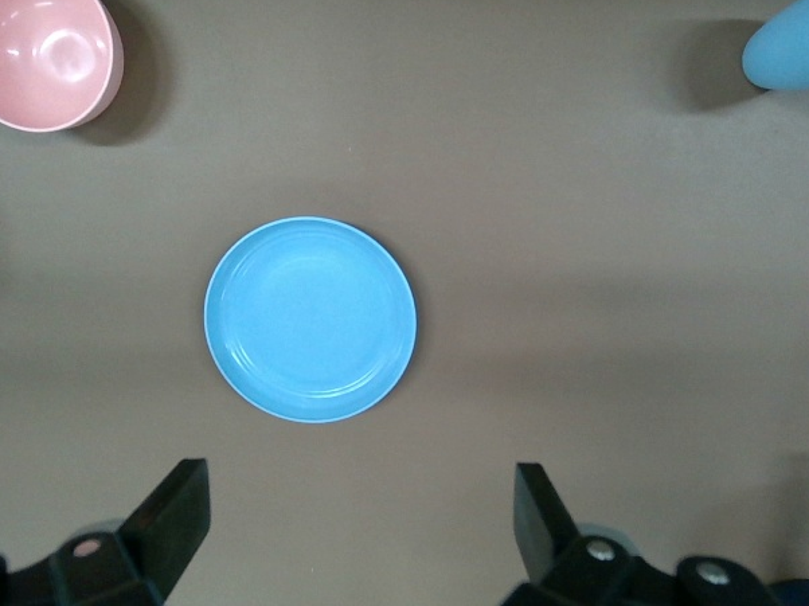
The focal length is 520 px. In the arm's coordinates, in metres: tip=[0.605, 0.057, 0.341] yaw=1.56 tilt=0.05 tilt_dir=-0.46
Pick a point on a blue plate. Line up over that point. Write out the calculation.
Blue plate: pixel (309, 309)
Going straight down, the gripper lands at: (394, 291)
Offset right in the image ~ -0.083 m
Offset up in the image ~ -0.018 m
Image right, in the arm's axes = (cos(yaw), sin(yaw)) = (cos(1.56), sin(1.56)) = (0.011, 1.000)
Image up, in the arm's axes = (-sin(yaw), cos(yaw)) = (-1.000, 0.011)
Move = offset right * image right + offset up * image up = -0.083 * (0.011, 1.000) + (-0.018) * (-1.000, 0.011) = (0.017, -0.083) m
Target = tip + move = (0.605, 0.057) + (0.017, -0.083) = (0.622, -0.026) m
Distance to move = sqrt(0.017**2 + (-0.083)**2) = 0.085 m
Lined up to begin with (within 0.02 m)? 0.085 >= 0.02, so no
